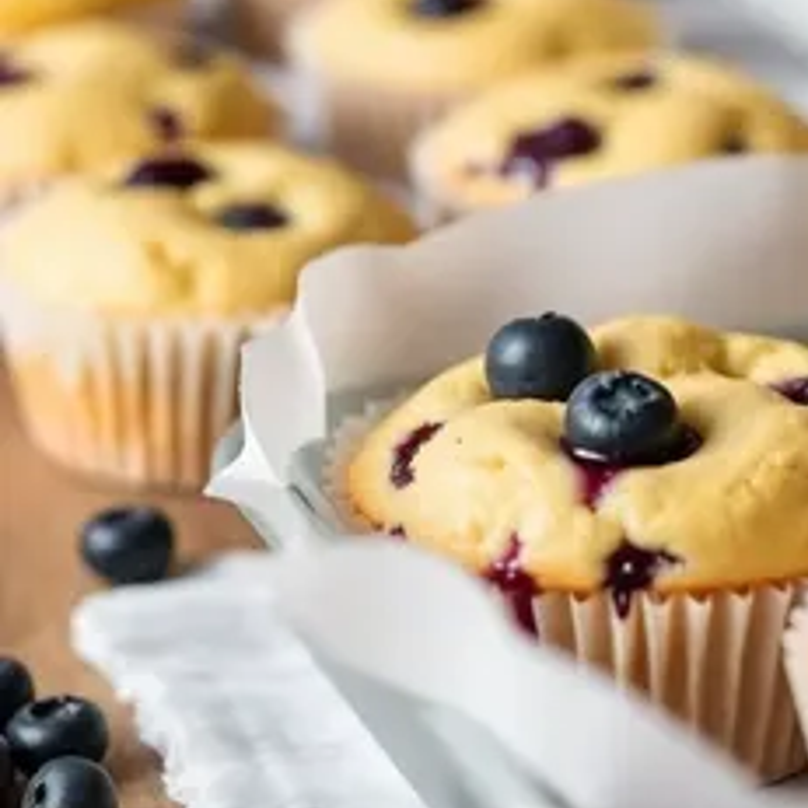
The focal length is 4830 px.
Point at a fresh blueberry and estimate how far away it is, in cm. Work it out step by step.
Position in the image: (624, 421)
Opposite edges: (568, 410), (683, 431)
Size in the image = √((683 − 568)² + (431 − 410)²) = 117 px
True size ≈ 1.5 cm
Distance = focal length × true size ÷ size in the image = 4830 × 1.5 ÷ 117 = 61.9 cm
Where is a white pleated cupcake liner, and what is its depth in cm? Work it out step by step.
Position in the image: (666, 638)
Opposite edges: (323, 470), (792, 701)
Size in the image = √((792 − 323)² + (701 − 470)²) = 523 px
True size ≈ 6.8 cm
Distance = focal length × true size ÷ size in the image = 4830 × 6.8 ÷ 523 = 62.8 cm
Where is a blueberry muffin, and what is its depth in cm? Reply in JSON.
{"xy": [645, 498], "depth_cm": 63.2}
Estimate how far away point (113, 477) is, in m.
0.741
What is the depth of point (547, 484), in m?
0.635
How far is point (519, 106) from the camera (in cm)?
81.7
